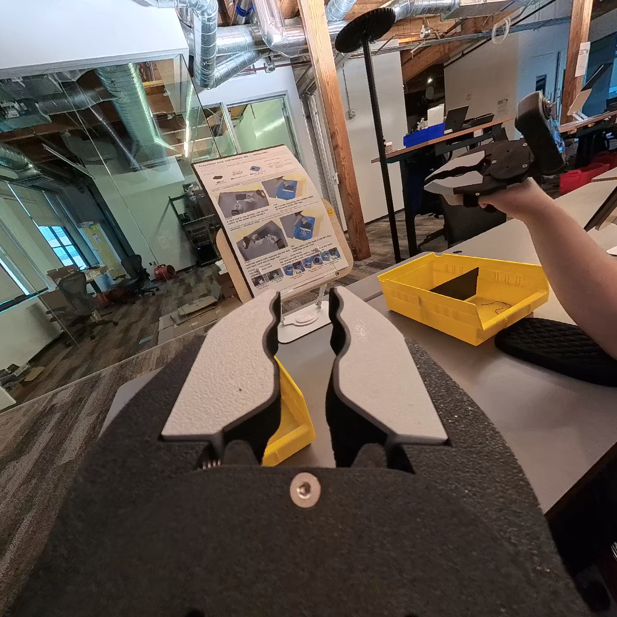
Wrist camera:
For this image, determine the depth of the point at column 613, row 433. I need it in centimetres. 32.5 cm
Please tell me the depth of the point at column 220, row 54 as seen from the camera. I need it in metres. 2.815 m
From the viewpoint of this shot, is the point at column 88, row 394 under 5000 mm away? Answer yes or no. yes
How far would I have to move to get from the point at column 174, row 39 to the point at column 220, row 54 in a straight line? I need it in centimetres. 82.9 cm
